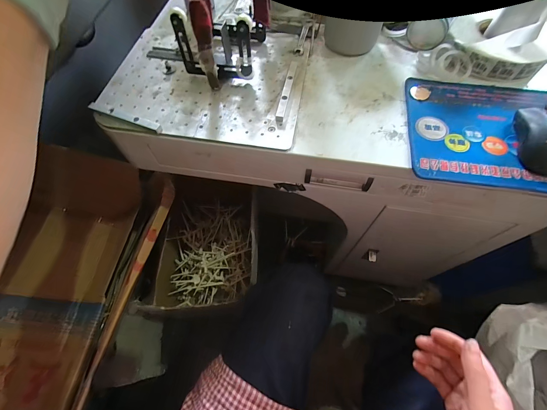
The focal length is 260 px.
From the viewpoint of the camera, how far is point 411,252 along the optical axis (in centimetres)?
68.9

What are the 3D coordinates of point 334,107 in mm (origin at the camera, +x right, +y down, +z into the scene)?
(103, -164, 444)

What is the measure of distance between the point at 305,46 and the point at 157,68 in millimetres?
284

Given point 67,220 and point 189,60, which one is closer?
point 189,60

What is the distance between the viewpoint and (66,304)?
66.0 centimetres

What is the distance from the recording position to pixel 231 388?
1.318ft

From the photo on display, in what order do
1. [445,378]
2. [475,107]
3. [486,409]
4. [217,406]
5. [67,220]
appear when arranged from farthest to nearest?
[67,220], [475,107], [217,406], [445,378], [486,409]

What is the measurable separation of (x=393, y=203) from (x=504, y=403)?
0.964 ft

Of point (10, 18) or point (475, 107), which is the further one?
point (475, 107)

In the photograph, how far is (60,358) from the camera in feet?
2.050

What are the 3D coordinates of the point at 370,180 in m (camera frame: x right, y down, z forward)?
(0.157, -0.039, 0.426)

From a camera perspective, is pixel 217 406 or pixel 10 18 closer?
pixel 10 18

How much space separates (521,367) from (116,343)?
0.825 m

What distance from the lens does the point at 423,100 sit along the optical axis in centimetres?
44.3

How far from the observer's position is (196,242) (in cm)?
88.2

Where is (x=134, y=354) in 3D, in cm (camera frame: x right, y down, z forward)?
(-35.3, 38.0, 66.9)

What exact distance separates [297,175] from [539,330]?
19.32 inches

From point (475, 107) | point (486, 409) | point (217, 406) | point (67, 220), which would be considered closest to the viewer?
point (486, 409)

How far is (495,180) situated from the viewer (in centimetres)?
37.2

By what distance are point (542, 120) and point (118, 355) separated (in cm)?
94.5

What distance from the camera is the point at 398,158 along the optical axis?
0.389 metres

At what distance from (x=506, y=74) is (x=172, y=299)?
3.132 feet

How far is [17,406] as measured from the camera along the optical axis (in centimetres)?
57.0
